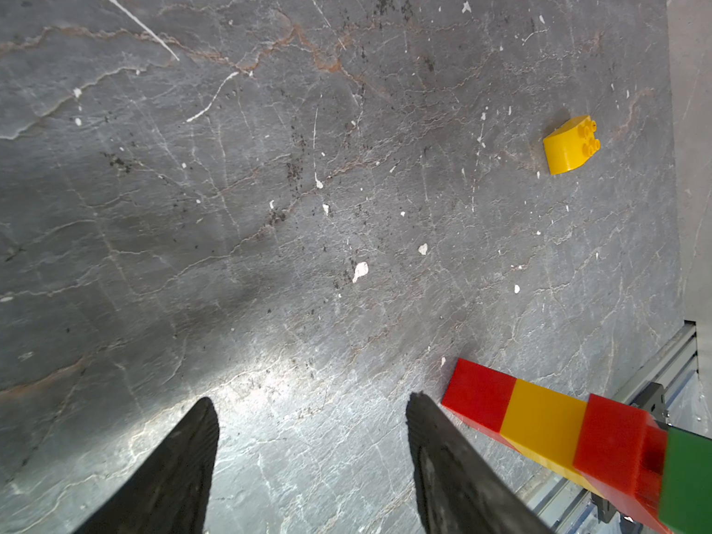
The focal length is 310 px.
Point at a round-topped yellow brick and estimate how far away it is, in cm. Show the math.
Position in the image: (570, 143)
Opposite edges: (566, 122), (578, 167)
Size in pixels = √((578 - 566)² + (167 - 122)²) = 47 px
Physical size ≈ 3.9 cm
Depth = focal length · physical size / size in pixels = 310 · 3.9 / 47 = 25.7 cm
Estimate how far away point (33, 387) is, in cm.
10.4
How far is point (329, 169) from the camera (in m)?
0.163
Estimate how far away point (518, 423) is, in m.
0.166
